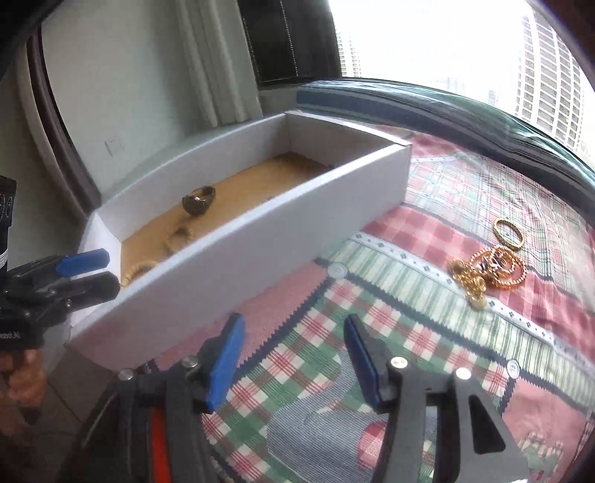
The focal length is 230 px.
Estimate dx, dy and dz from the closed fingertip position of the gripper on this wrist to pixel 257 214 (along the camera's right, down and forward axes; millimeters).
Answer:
(-32, -72, 61)

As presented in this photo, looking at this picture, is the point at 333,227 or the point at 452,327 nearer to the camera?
the point at 452,327

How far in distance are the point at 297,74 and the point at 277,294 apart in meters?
0.947

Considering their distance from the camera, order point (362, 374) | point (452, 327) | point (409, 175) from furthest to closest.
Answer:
point (409, 175) → point (452, 327) → point (362, 374)

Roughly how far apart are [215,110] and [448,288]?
3.343 ft

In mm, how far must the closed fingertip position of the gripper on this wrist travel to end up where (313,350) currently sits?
90

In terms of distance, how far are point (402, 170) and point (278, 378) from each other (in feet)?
0.947

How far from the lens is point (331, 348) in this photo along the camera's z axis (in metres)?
0.199

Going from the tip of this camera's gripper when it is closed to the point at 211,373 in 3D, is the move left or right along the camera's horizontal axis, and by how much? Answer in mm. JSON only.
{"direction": "left", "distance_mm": 31}

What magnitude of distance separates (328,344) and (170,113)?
1121mm

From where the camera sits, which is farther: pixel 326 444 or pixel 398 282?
pixel 398 282

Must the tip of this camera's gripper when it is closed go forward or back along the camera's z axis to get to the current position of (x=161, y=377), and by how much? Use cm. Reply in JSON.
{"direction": "back", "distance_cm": 6.2}

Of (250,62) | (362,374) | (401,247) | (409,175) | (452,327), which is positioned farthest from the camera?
(250,62)

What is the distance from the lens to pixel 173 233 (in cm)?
35.0

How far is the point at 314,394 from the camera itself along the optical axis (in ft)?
0.563

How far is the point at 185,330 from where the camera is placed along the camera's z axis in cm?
21.6

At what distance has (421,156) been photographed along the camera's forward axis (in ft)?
1.333

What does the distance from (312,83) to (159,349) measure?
860 millimetres

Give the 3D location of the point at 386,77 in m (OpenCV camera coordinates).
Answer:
(0.308, -0.597, 0.544)

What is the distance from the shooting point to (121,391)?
0.174 feet

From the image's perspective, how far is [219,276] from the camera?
0.656 feet

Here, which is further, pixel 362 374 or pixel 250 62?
pixel 250 62

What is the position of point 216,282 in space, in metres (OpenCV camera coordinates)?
(-0.071, 0.024, 0.203)

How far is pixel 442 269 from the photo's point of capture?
0.753ft

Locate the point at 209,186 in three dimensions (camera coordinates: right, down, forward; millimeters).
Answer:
(-161, -133, 401)

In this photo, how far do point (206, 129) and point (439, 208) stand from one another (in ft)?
3.182

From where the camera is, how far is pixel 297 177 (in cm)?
40.0
